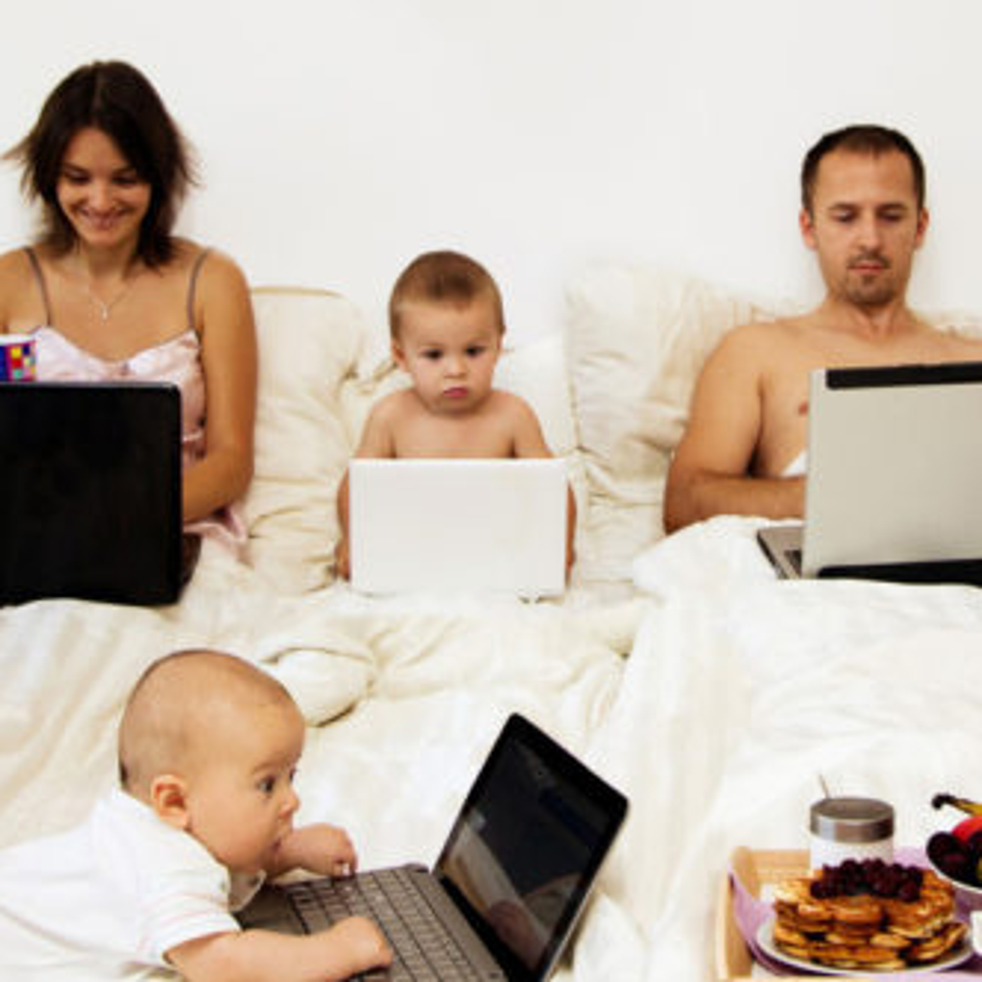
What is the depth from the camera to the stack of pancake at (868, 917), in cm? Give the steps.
Edges: (768, 924), (967, 924)
Real size parallel to the image plane ≈ 12.5 cm
Size in pixels = 967 - 768 = 199 px
Focal length ≈ 1760 px
Depth = focal length · real size / size in pixels = 1760 · 12.5 / 199 = 110.6 cm
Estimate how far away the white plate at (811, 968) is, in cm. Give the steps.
Edges: (751, 946), (971, 958)
Real size parallel to the image plane ≈ 13.7 cm
Size in pixels = √((971 - 751)² + (958 - 946)²) = 220 px
Depth = focal length · real size / size in pixels = 1760 · 13.7 / 220 = 109.6 cm
